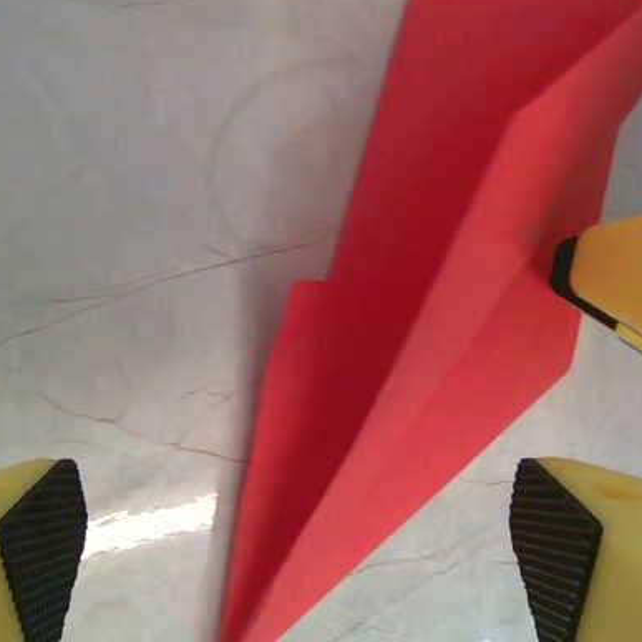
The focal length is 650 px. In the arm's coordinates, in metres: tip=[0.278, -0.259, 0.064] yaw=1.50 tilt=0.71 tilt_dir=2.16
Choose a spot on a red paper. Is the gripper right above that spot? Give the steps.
Red paper: pixel (420, 251)
Going straight down, the gripper lands at: (162, 410)
Error right in the picture ≈ 0.062 m
Error up in the picture ≈ 0.031 m
Picture right, in the arm's axes = (cos(yaw), sin(yaw)) = (cos(1.50), sin(1.50)) = (0.071, 0.997)
Picture up, in the arm's axes = (-sin(yaw), cos(yaw)) = (-0.997, 0.071)
Move = error right × picture right + error up × picture up = 0.062 × (0.071, 0.997) + 0.031 × (-0.997, 0.071) = (-0.027, 0.064) m
Target = tip + move = (0.278, -0.259) + (-0.027, 0.064) = (0.251, -0.195) m
Distance to move = √((-0.027)² + 0.064²) = 0.069 m
Lined up (within 0.02 m)? 0.069 ≥ 0.02, so no
